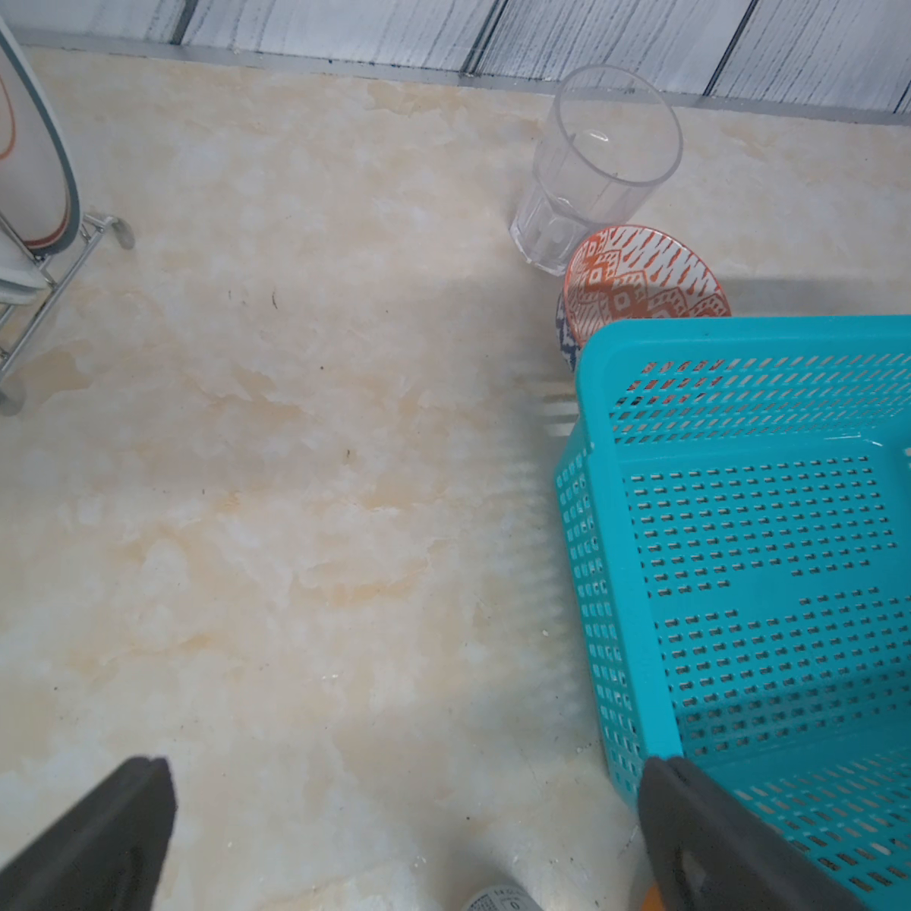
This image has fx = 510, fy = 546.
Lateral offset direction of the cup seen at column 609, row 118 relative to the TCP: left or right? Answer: right
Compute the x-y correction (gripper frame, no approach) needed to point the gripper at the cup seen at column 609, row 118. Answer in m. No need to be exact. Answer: right 0.14 m, up 0.13 m
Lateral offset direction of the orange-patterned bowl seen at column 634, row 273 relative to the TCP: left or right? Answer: right
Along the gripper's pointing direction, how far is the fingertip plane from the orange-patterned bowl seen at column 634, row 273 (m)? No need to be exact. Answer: 0.29 m
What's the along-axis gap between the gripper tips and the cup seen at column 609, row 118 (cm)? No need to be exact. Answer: 32 cm
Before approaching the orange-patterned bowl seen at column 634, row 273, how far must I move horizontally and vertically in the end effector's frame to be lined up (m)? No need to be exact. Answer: right 0.16 m, up 0.05 m
